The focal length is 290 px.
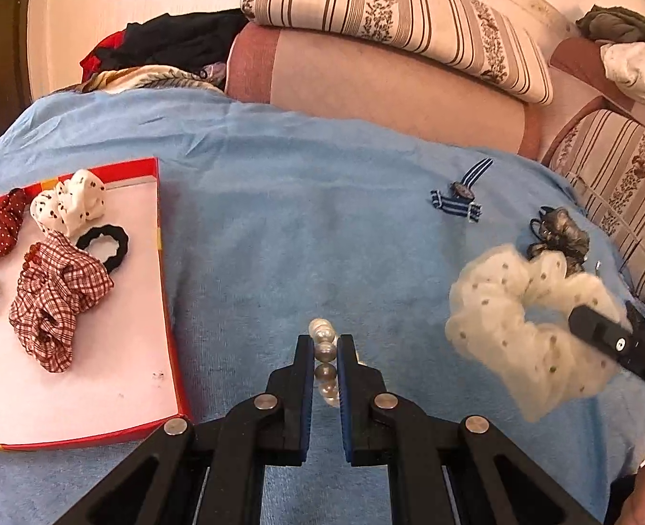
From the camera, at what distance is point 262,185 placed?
0.995ft

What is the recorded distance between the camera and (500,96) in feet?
1.760

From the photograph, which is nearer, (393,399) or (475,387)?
(393,399)

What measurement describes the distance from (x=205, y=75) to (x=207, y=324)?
0.573 m

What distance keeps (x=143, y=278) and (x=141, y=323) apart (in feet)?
0.126

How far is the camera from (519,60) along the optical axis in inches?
17.92

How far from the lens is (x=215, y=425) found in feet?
0.233

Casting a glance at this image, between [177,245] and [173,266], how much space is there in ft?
0.079

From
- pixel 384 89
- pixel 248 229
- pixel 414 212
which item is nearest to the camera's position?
pixel 248 229

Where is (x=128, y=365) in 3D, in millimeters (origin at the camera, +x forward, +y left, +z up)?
(144, 120, -63)

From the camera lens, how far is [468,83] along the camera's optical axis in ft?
1.707

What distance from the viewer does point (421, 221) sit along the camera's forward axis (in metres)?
0.319

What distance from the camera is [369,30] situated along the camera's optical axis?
0.424 metres

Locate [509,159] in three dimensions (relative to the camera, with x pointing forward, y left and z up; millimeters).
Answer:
(578, -453, 253)

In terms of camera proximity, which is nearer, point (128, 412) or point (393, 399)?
point (393, 399)

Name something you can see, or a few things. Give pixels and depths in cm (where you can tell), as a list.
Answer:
- red tray (153, 218)
- pearl bracelet (325, 352)
- pink bolster (391, 86): 52.1 cm
- blue blanket (280, 216): 27.7 cm

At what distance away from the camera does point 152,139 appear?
333mm

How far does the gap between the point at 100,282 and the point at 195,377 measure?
0.303ft
